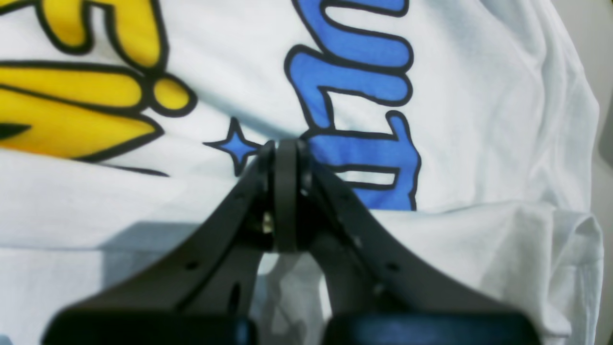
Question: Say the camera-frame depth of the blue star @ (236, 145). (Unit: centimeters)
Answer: Approximately 14 centimeters.

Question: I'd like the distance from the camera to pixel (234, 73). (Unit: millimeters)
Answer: 131 millimeters.

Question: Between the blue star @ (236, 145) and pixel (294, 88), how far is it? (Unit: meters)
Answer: They're about 0.04 meters apart.

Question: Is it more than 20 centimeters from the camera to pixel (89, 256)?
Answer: No.

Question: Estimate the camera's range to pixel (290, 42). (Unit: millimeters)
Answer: Roughly 141 millimeters from the viewpoint.

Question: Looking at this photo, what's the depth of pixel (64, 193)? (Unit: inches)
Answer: I'd estimate 4 inches.

